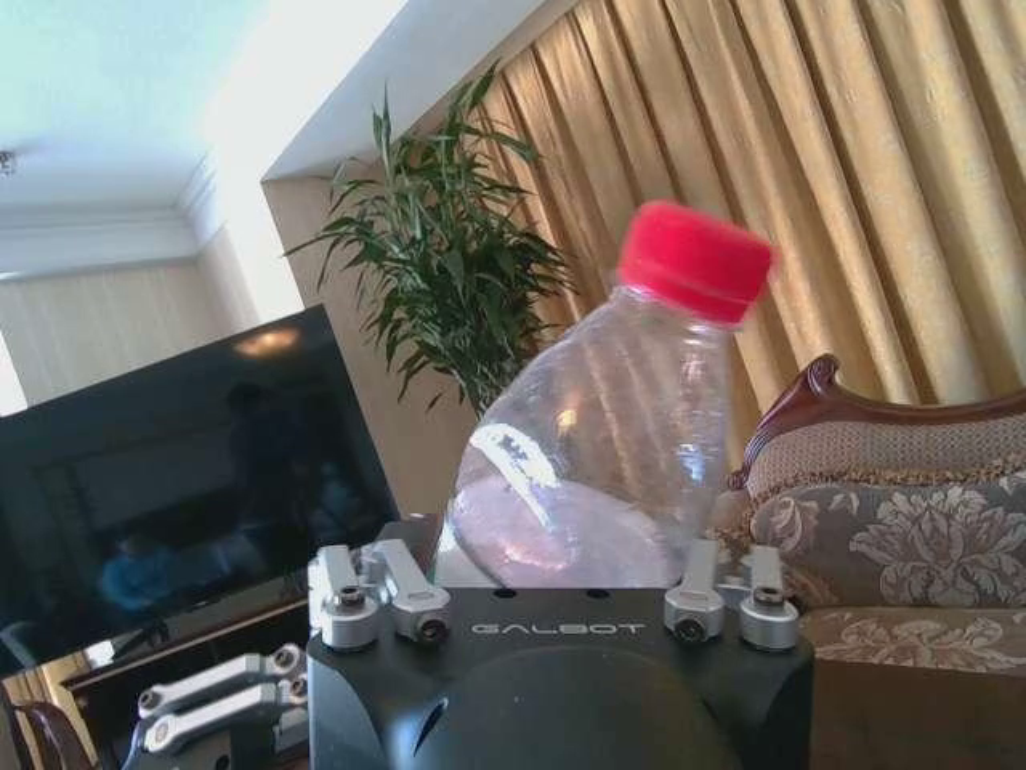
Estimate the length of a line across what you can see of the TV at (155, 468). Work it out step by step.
Physical size ≈ 88.8 cm
Endpoints: (123, 376), (202, 603)
Apparent size = √((202 − 123)² + (603 − 376)²) = 240 px
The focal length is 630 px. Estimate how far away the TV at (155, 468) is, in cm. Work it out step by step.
Depth = focal length × physical size ÷ apparent size = 630 × 88.8 ÷ 240 = 233.1 cm
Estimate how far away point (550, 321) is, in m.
2.69
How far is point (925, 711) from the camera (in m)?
0.41
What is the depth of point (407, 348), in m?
2.71
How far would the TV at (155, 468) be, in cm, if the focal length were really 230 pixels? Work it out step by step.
Depth = focal length × physical size ÷ apparent size = 230 × 88.8 ÷ 240 = 85.1 cm
